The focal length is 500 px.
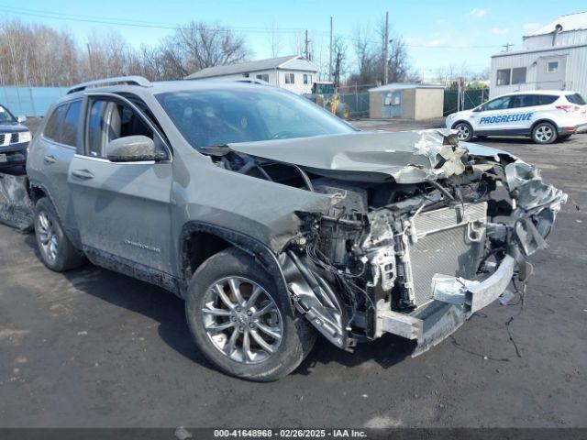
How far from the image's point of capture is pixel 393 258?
2.82m

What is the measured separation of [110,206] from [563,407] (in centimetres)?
355

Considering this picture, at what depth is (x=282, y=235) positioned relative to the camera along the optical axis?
9.61 feet

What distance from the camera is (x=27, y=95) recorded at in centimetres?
4447

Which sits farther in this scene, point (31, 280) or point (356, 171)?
point (31, 280)

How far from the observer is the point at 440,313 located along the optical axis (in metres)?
3.06

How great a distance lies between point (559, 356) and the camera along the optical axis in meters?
3.55

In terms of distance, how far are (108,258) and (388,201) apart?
2569mm

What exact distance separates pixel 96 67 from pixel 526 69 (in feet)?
181

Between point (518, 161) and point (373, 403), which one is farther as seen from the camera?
point (518, 161)

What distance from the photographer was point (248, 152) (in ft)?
10.8

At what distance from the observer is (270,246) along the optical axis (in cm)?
295

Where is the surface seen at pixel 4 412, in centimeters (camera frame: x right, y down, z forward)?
(-179, 119, 311)

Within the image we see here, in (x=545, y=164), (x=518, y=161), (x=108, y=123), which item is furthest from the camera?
(x=545, y=164)

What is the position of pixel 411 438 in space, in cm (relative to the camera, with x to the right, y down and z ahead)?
(65, 121, 279)

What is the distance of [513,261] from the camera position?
11.1 feet

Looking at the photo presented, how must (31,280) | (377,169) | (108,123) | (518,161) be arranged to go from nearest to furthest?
(377,169) → (518,161) → (108,123) → (31,280)

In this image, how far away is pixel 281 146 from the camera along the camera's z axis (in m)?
3.36

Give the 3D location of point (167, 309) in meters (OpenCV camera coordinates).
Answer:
(-1.14, 0.81, 4.56)

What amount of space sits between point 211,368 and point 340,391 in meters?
0.94

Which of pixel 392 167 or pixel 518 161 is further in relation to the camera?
pixel 518 161

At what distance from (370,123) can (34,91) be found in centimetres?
3167

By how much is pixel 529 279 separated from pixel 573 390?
6.44 feet
